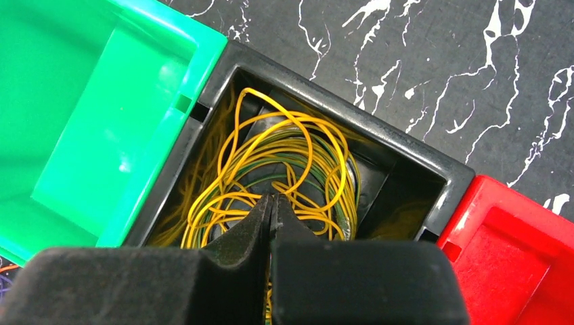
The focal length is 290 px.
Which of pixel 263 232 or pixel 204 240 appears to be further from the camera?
pixel 204 240

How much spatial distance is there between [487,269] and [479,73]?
0.13m

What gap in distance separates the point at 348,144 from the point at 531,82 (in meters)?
0.14

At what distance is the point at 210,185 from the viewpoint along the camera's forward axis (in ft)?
0.56

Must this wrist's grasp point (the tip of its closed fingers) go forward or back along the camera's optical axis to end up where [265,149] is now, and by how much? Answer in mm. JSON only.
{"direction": "forward", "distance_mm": 34}

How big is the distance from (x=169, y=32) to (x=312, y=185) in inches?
4.74

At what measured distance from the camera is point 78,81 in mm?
201

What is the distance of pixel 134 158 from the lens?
0.21m

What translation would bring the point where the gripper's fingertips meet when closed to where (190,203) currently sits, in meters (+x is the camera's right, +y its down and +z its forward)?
(-0.045, 0.003, 0.012)

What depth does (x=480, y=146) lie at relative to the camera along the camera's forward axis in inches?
7.71

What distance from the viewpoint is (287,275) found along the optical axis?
32 millimetres

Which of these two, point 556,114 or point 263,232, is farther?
point 556,114

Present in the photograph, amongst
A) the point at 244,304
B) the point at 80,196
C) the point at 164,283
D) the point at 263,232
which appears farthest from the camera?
the point at 80,196

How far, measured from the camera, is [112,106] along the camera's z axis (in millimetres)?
209

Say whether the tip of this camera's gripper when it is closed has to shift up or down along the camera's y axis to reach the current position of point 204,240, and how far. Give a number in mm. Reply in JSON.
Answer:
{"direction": "down", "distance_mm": 31}

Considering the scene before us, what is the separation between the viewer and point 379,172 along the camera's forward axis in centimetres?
19.8

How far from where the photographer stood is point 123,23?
0.666ft

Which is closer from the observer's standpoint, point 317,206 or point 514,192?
point 514,192

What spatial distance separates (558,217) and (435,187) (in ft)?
0.16

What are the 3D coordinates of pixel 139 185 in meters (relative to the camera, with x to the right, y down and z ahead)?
(-0.066, 0.009, 0.131)

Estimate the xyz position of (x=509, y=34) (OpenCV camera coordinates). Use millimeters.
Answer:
(148, -87, 193)

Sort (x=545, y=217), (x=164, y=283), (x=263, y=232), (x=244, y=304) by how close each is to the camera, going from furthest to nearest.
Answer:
(x=545, y=217) → (x=263, y=232) → (x=244, y=304) → (x=164, y=283)

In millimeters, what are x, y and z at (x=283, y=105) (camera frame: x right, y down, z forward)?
(-2, -29, 142)

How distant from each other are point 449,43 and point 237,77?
15.4cm

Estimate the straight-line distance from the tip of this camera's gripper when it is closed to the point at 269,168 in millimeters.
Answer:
53

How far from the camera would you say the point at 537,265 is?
0.19 metres

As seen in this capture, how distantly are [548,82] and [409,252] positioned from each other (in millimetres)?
234
